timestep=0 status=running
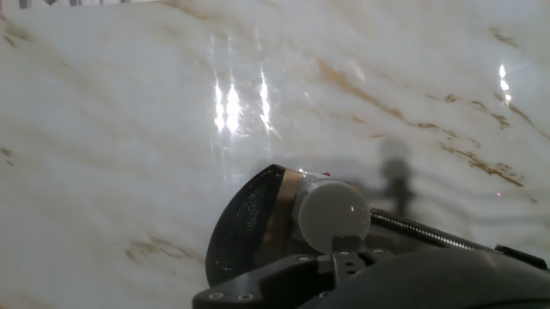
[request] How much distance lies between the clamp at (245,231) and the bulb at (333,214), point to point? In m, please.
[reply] 0.117 m.
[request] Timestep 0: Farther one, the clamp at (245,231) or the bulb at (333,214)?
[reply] The clamp.
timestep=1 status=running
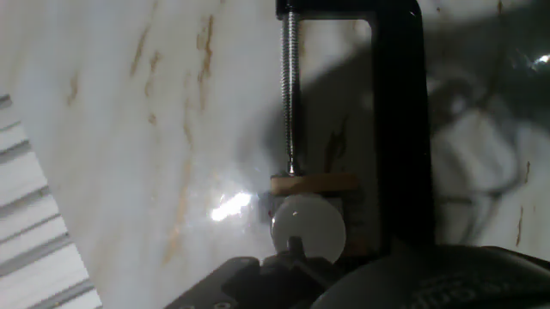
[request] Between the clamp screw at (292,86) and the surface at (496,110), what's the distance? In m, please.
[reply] 0.188 m.
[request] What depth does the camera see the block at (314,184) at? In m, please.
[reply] 0.329 m.
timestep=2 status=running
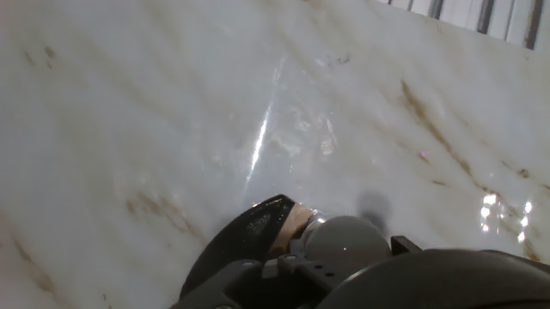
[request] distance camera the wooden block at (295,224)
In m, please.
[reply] 0.298 m.
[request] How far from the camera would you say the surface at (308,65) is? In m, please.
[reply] 0.331 m.
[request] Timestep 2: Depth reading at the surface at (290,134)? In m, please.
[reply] 0.324 m.
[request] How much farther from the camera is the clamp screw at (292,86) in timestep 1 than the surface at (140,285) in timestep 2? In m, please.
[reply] 0.048 m.
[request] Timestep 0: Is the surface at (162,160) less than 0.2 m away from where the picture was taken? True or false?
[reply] False.
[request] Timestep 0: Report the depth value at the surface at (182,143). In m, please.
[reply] 0.357 m.
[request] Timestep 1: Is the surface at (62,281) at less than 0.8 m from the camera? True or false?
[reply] True.
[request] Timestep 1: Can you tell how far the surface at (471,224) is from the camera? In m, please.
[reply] 0.355 m.
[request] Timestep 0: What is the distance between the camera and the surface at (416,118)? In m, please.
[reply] 0.367 m.
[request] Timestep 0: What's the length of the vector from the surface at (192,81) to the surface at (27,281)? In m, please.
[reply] 0.235 m.
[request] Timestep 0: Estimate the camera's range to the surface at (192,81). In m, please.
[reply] 0.356 m.
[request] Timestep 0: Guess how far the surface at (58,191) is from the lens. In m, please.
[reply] 0.352 m.
